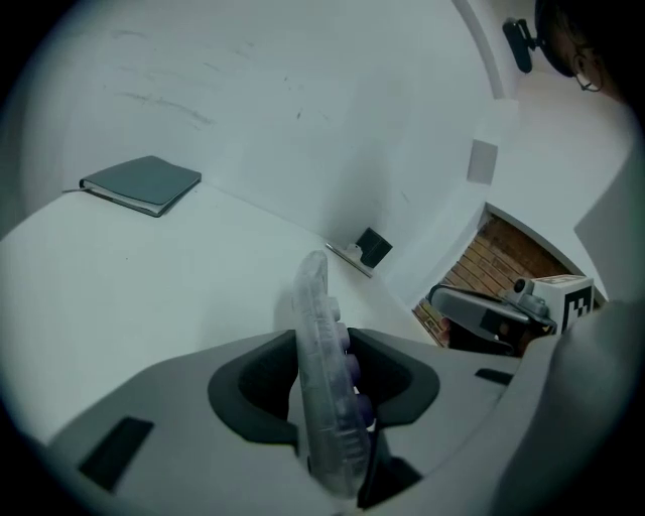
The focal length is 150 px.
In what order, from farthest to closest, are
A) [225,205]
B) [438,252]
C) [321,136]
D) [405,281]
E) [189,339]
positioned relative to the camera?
1. [405,281]
2. [438,252]
3. [321,136]
4. [225,205]
5. [189,339]

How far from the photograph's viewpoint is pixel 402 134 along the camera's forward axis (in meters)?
0.403

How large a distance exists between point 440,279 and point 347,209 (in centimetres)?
86.3

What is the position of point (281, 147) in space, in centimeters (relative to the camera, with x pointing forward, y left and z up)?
(32.8, 10.5, 27.7)

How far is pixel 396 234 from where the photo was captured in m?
0.688

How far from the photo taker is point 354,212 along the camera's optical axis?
527mm

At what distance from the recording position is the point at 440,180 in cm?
59.6

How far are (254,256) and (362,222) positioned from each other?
1.457 feet

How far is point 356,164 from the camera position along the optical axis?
1.386 feet

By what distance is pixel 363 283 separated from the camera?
1.430 feet

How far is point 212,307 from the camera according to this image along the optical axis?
0.130 meters

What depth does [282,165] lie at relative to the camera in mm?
356

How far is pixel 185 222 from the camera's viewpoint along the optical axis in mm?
183

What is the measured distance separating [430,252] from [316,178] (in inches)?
30.32

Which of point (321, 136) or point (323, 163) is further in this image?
point (323, 163)

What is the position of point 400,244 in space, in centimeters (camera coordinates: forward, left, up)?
(74.9, -40.6, 6.9)

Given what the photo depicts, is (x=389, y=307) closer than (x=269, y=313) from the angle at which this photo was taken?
No

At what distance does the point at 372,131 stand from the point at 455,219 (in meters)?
0.716

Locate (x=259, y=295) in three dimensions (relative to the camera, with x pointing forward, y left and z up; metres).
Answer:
(0.183, 0.081, -0.049)

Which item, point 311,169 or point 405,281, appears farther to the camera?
point 405,281

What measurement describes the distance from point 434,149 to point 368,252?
53.9 centimetres

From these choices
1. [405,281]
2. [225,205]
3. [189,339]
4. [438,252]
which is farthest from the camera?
[405,281]

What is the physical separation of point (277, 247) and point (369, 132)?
43.0cm
